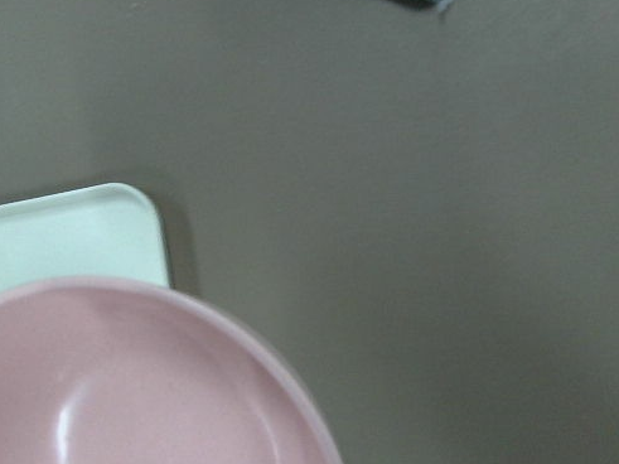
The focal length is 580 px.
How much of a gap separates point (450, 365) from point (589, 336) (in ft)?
0.252

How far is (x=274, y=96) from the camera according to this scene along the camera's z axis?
1.218ft

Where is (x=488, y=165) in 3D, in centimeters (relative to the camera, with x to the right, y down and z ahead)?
(10.3, -3.8, 33.6)

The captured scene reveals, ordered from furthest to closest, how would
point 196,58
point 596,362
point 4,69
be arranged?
1. point 4,69
2. point 196,58
3. point 596,362

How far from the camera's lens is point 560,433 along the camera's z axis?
0.330m

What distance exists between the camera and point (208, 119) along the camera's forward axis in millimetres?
385

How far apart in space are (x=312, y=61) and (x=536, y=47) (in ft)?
0.431

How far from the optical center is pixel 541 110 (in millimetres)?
327

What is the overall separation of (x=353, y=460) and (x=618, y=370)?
0.161m

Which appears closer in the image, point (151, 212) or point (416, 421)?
point (416, 421)

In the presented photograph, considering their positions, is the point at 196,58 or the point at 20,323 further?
the point at 196,58

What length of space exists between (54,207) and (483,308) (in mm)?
303

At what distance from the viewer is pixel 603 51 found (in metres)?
0.317

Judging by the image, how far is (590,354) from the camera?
32.5 cm

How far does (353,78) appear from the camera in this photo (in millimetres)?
356

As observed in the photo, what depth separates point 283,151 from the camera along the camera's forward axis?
0.371m

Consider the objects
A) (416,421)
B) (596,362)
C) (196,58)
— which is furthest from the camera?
(196,58)

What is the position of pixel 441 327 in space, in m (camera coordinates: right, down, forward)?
(0.078, 0.056, 0.347)

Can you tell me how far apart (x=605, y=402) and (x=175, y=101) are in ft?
1.043

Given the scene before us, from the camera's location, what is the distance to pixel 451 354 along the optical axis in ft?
1.133

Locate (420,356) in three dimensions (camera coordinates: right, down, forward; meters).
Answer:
(0.066, 0.074, 0.351)

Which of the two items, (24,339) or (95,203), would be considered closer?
(24,339)

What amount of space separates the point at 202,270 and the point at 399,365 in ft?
0.462
